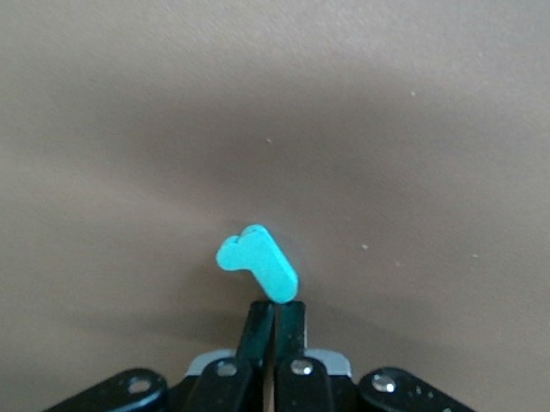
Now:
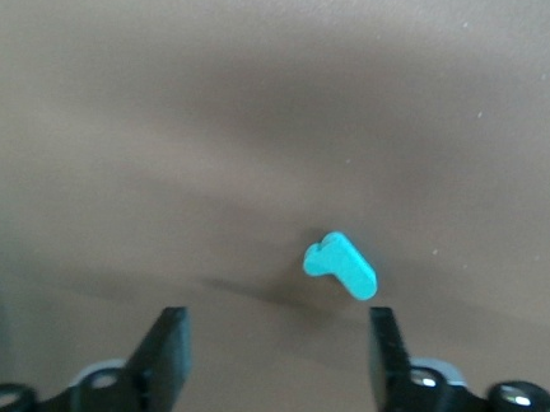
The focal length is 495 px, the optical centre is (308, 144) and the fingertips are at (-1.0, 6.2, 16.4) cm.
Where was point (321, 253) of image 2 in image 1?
[239, 245]
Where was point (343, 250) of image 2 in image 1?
[264, 243]
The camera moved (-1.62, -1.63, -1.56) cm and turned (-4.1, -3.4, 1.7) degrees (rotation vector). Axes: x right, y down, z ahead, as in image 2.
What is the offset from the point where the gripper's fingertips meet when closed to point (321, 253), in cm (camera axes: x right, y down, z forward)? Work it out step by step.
Match in image 1: (239, 245)
Lens distortion: small
Without the rotation = (239, 245) rotated by (4.1, 3.4, -1.7) degrees = (272, 210)
Shift in x = 272 - 321 = -49 px
Pixels from centre = 272 - 308 = -36 px
Depth = (focal length * move right - pixels from centre * move ahead) / shift = (495 * (-1.62) - (-36) * (-1.56)) / (-49) = (-801.9 - 56.16) / (-49) = -858.06 / (-49) = 17.5 cm
Right of the camera = (x - centre x) * depth / focal length = (321 - 308) * 17.5 / 495 = 0.5 cm
Down from the camera = (y - centre y) * depth / focal length = (253 - 144) * 17.5 / 495 = 3.9 cm
Offset = (right, down, depth) - fingertips = (0.5, 3.9, 17.5) - (-1.0, 6.2, 16.4) = (1.5, -2.3, 1.1) cm
Between the fingers? no
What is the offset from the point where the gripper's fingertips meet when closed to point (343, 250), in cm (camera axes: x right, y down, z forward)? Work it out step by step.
Match in image 1: (264, 243)
Lens distortion: small
Without the rotation = (264, 243) rotated by (4.1, 3.4, -1.7) degrees = (296, 207)
Shift in x = 296 - 343 = -47 px
Pixels from centre = 296 - 308 = -12 px
Depth = (focal length * move right - pixels from centre * move ahead) / shift = (495 * (-1.62) - (-12) * (-1.56)) / (-47) = (-801.9 - 18.72) / (-47) = -820.62 / (-47) = 17.5 cm
Right of the camera = (x - centre x) * depth / focal length = (343 - 308) * 17.5 / 495 = 1.2 cm
Down from the camera = (y - centre y) * depth / focal length = (250 - 144) * 17.5 / 495 = 3.7 cm
Offset = (right, down, depth) - fingertips = (1.2, 3.7, 17.5) - (-1.0, 6.2, 16.4) = (2.2, -2.5, 1.1) cm
Between the fingers? no
